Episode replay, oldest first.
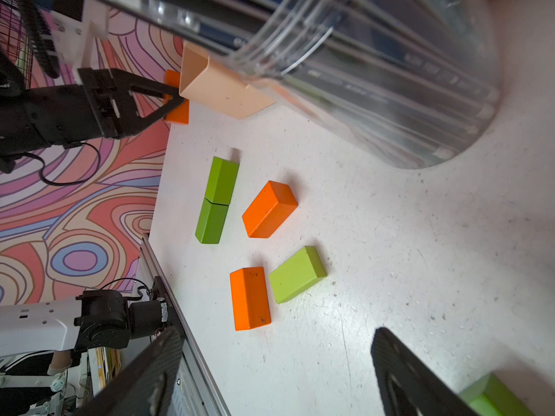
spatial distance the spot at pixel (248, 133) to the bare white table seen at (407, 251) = 254mm
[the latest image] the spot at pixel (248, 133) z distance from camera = 338mm
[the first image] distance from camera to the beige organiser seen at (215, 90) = 272mm
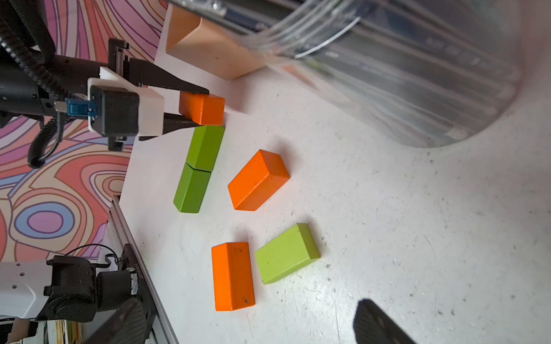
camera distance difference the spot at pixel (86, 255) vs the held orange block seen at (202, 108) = 407mm
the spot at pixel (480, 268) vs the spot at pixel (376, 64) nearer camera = The spot at pixel (376, 64)
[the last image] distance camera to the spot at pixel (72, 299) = 379mm
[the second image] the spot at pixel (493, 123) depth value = 160mm
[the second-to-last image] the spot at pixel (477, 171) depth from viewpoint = 142mm
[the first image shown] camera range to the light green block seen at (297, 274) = 221mm
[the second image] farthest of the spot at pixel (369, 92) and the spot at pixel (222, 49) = The spot at pixel (222, 49)
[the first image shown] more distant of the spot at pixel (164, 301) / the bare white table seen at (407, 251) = The spot at pixel (164, 301)
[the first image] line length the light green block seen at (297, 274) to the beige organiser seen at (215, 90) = 214mm
